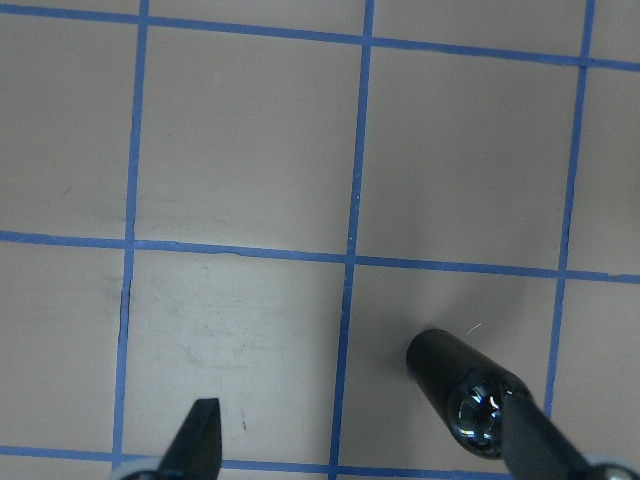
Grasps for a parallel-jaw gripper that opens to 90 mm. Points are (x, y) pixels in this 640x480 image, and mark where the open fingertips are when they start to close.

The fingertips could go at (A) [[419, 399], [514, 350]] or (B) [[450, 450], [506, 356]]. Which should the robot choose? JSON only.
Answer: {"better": "B", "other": "slips"}

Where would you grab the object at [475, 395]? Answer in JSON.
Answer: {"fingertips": [[450, 448], [504, 356]]}

